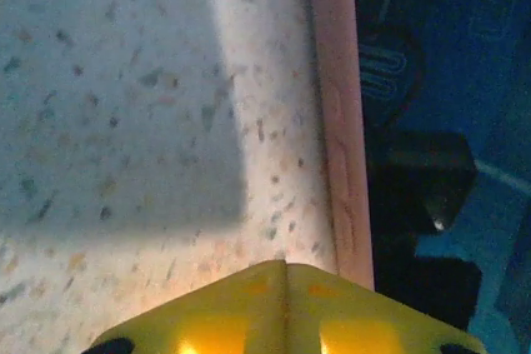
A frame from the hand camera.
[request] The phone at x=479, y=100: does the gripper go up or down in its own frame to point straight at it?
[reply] In the gripper's frame, pointing straight at the phone at x=479, y=100 requires the gripper to move up.
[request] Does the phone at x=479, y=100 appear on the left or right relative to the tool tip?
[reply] Right.
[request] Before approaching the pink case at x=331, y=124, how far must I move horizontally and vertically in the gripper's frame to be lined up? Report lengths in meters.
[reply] It's 0.009 m right and 0.028 m up in the gripper's frame.
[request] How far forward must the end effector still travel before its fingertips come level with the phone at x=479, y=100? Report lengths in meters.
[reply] It's 0.030 m.
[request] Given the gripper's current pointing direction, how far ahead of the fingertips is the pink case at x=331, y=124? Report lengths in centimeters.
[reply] The pink case at x=331, y=124 is 1.5 cm ahead.
